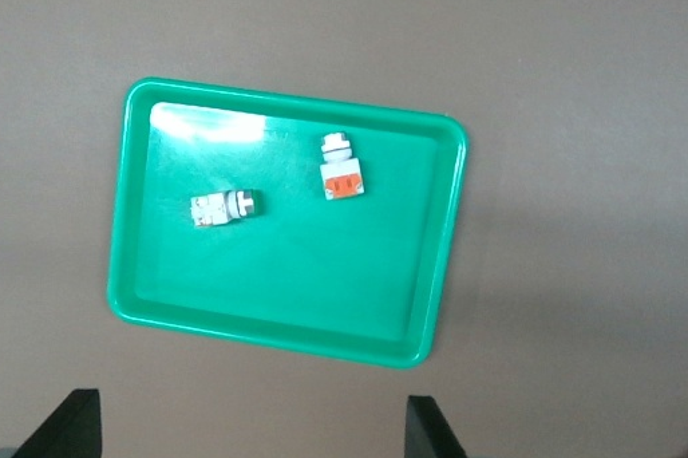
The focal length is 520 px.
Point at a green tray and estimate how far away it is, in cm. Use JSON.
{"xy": [337, 277], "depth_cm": 54.1}
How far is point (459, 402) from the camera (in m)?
0.549
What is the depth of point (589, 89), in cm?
49.6
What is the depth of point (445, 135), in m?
0.497
